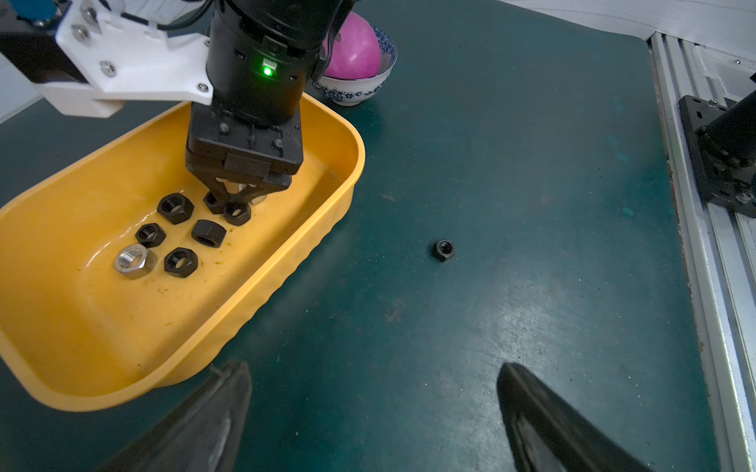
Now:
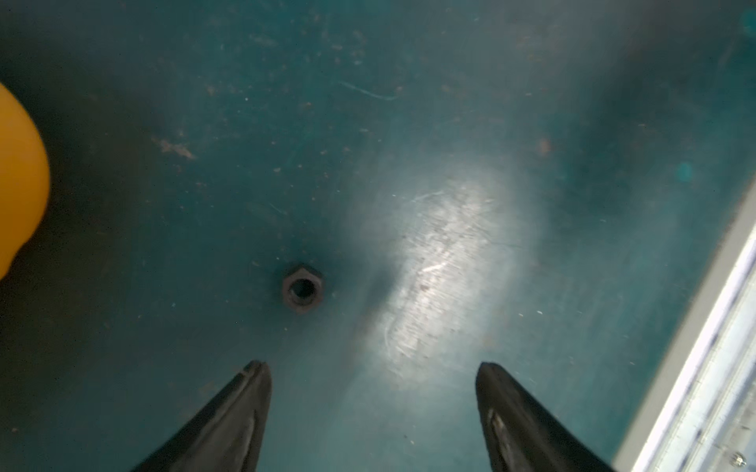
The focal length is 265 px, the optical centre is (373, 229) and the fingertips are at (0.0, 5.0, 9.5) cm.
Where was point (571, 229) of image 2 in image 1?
[577, 236]
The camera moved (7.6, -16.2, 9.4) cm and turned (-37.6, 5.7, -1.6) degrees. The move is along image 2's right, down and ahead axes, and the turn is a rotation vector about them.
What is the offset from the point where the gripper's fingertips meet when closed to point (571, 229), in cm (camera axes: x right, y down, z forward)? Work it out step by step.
In image 1: (577, 236)
Lens distortion: small
Without the rotation = (577, 236) rotated by (37.6, -5.7, 1.6) degrees = (578, 51)
Disparity in y = 51 − 229 = -178 px
Pixels from centre = 51 − 229 = -178 px
Depth = (focal length × move down − pixels from centre × move ahead) ÷ disparity = (265 × (-16.2) − (-178) × 9.4) ÷ (-178) = (-4293 − (-1673.2)) ÷ (-178) = -2619.8 ÷ (-178) = 14.7 cm
Right of the camera = (x − centre x) × depth ÷ focal length = (571 − 373) × 14.7 ÷ 265 = 11.0 cm
Down from the camera = (y − centre y) × depth ÷ focal length = (229 − 229) × 14.7 ÷ 265 = 0.0 cm
Offset = (right, down, depth) − fingertips = (11.0, 0.0, 14.7) − (0.0, 5.0, 9.5) = (11.0, -5.0, 5.2) cm
If I closed now, would that point be between the fingertips? no
